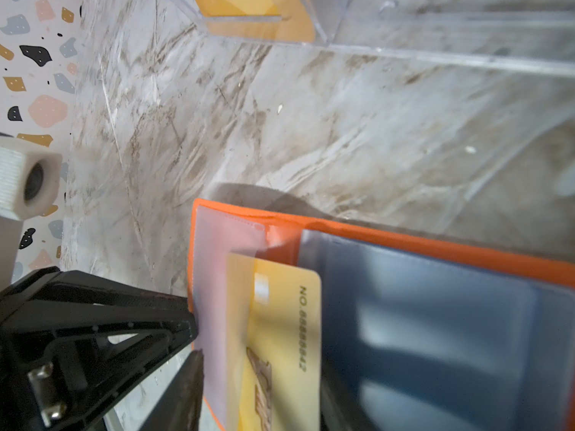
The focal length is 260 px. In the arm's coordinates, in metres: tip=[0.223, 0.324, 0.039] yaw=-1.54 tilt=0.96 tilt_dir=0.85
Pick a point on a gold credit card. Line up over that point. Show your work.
Gold credit card: at (276, 307)
Going straight down, the gripper lands at: (260, 361)
Gap right in the picture ≈ 0.011 m
Gap up in the picture ≈ 0.020 m
Picture right, in the arm's axes = (cos(yaw), sin(yaw)) = (cos(-1.54), sin(-1.54)) = (0.031, -1.000)
Picture up, in the arm's axes = (-sin(yaw), cos(yaw)) = (1.000, 0.031)
Move = gap right * picture right + gap up * picture up = 0.011 * (0.031, -1.000) + 0.020 * (1.000, 0.031) = (0.020, -0.010) m
Goal = tip + move = (0.223, 0.324) + (0.020, -0.010) = (0.243, 0.314) m
Length of the move = sqrt(0.020^2 + (-0.010)^2) = 0.022 m
Already lined up (within 0.02 m)? 0.022 >= 0.02, so no
